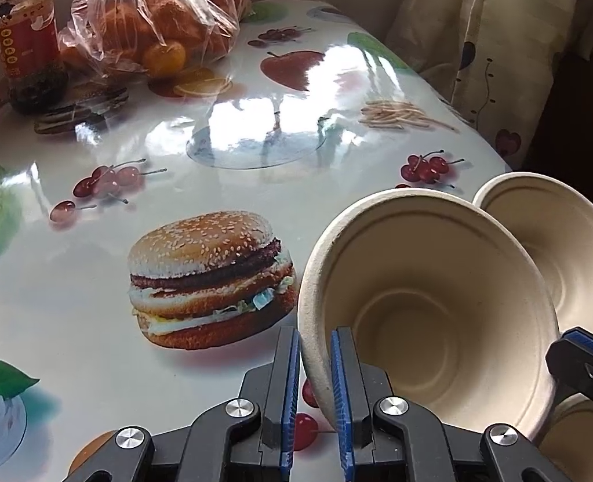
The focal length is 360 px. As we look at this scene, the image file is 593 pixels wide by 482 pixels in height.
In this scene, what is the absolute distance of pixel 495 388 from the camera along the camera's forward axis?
142 mm

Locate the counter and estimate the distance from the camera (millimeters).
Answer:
(42, 258), 179 millimeters

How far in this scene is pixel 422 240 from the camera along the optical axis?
16.5cm

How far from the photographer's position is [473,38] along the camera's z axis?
0.385 m

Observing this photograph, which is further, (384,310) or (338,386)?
(384,310)

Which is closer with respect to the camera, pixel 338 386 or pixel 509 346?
pixel 338 386

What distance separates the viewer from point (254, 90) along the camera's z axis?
12.02 inches

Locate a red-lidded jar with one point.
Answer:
(27, 38)

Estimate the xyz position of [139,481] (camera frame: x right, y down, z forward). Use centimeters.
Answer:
(-3.3, 4.9, 5.5)

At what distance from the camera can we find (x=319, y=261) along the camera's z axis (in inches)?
5.17

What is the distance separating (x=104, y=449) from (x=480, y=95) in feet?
1.771

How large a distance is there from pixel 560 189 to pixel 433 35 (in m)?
0.481

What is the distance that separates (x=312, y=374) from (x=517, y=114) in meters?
0.501

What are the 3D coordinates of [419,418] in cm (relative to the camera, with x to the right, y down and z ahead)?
(2.8, 4.1, 7.2)

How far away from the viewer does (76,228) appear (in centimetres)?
19.5

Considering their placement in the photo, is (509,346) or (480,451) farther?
(509,346)

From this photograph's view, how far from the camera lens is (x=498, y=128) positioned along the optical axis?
44.9 cm

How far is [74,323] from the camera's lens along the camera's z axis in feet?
0.535

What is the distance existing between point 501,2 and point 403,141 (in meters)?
0.296
